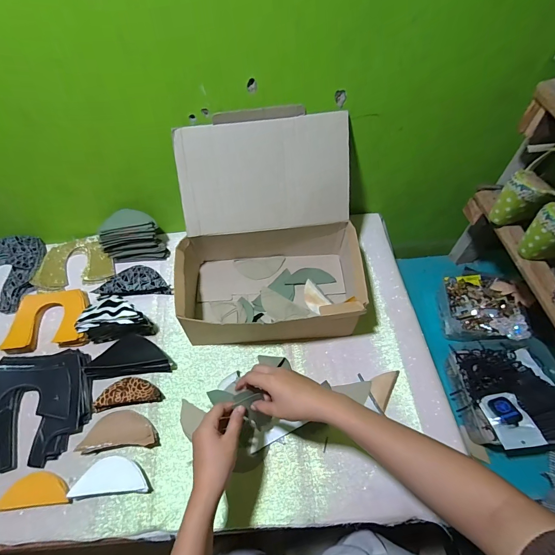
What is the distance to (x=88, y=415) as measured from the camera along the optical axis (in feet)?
1.728

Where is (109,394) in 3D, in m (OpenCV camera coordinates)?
(-0.293, 0.207, 0.535)

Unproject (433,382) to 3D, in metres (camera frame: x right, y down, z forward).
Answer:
(0.265, 0.183, 0.555)

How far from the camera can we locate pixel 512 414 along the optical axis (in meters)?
0.579

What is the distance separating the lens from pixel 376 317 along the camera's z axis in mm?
634

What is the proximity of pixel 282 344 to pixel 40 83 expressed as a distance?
0.589m

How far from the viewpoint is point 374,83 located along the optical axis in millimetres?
581

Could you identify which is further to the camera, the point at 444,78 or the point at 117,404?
the point at 444,78

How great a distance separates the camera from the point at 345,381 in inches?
22.51

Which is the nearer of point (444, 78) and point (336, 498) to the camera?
point (336, 498)

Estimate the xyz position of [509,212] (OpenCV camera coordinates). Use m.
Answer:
(0.394, -0.106, 0.589)

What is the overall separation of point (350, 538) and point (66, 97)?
87.8 centimetres

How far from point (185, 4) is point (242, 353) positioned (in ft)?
1.749

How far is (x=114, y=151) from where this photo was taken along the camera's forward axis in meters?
0.620

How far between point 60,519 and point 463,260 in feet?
3.223

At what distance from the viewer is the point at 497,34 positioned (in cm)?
55.0

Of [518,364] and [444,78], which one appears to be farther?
[518,364]

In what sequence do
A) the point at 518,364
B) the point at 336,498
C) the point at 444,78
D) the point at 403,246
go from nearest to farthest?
the point at 336,498, the point at 444,78, the point at 518,364, the point at 403,246

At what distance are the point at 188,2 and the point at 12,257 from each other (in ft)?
2.001

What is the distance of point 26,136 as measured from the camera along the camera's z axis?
0.581 meters

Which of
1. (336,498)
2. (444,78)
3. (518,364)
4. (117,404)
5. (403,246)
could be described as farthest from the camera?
(403,246)

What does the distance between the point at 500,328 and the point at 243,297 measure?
0.525m

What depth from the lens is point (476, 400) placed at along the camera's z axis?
2.003 feet
